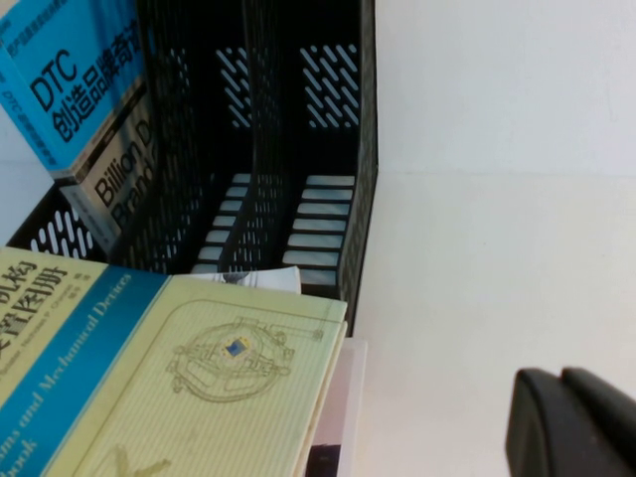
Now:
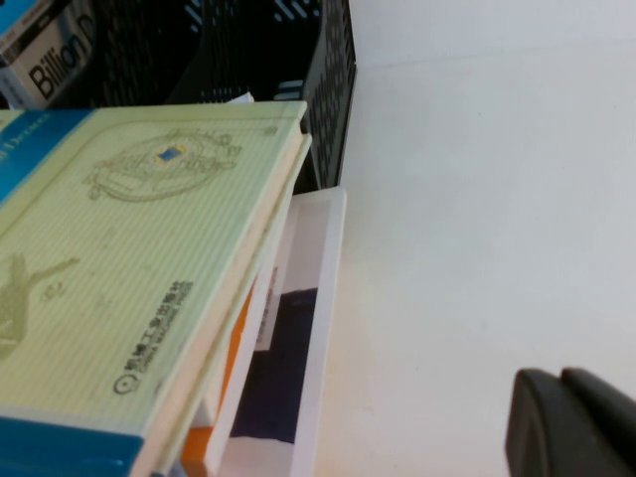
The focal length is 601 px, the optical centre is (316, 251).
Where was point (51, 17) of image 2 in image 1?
[115, 130]
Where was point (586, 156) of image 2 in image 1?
[573, 306]
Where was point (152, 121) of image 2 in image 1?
[219, 303]
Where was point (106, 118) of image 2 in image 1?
[180, 292]
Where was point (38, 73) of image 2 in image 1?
[102, 185]
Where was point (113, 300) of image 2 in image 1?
out of view
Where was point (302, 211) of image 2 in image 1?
hidden
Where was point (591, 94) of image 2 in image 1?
[584, 237]
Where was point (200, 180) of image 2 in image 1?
[262, 385]
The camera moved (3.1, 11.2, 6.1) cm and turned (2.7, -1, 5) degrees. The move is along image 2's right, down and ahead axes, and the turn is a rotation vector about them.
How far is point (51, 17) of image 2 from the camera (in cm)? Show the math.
Same point in image 1: (115, 130)
Lens distortion: small
Corrected for the turn = (115, 130) rotated by (-2.7, 1, -5) degrees = (120, 177)
Shift in y = 177 - 17 = 160 px
Pixels from centre = 177 - 251 = -74 px
Depth = (focal length * move down - pixels from centre * move ahead) / shift = (601 * 11.2 - (-74) * 6.1) / 160 = (6731.2 - (-451.4)) / 160 = 7182.6 / 160 = 44.9 cm
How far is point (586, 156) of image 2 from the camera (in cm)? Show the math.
Same point in image 1: (573, 306)
Lens distortion: small
Corrected for the turn = (573, 306) rotated by (-2.7, 1, -5) degrees = (592, 312)
Shift in y = 312 - 156 = 156 px
Pixels from centre = 312 - 251 = 61 px
Depth = (focal length * move down - pixels from centre * move ahead) / shift = (601 * 11.2 - 61 * 6.1) / 156 = (6731.2 - 372.1) / 156 = 6359.1 / 156 = 40.8 cm
